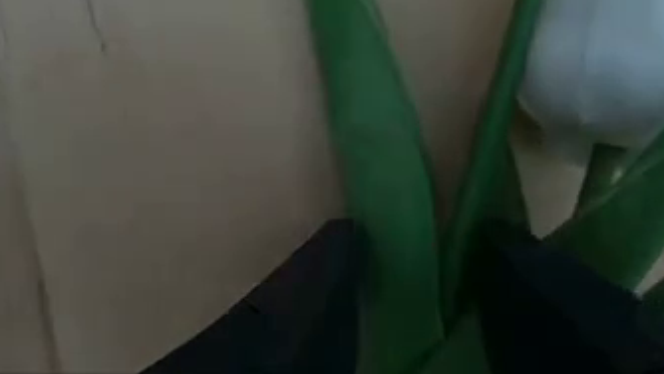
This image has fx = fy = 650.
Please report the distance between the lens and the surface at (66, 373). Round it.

The surface at (66, 373) sits about 11 centimetres away.

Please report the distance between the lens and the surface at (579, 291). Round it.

The surface at (579, 291) sits about 8 centimetres away.

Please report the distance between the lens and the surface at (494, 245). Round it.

The surface at (494, 245) sits about 9 centimetres away.

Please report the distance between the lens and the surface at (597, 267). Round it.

The surface at (597, 267) sits about 10 centimetres away.

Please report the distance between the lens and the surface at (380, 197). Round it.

The surface at (380, 197) sits about 11 centimetres away.

